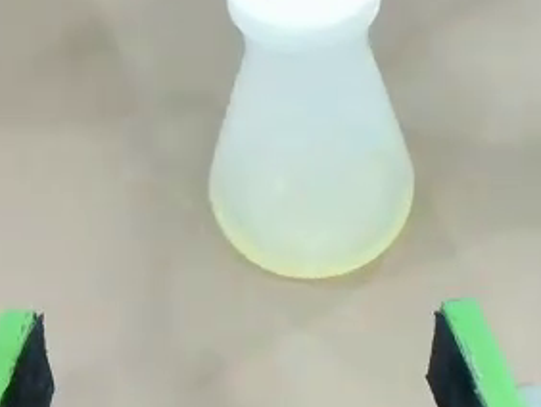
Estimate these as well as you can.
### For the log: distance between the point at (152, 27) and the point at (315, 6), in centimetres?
24.1 cm

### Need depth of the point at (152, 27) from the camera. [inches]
16.8 in

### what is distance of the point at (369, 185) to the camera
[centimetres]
29.6 cm

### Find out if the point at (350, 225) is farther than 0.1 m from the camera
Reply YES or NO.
YES

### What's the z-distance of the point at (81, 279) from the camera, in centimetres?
35.4 cm

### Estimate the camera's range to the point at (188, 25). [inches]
16.8 in

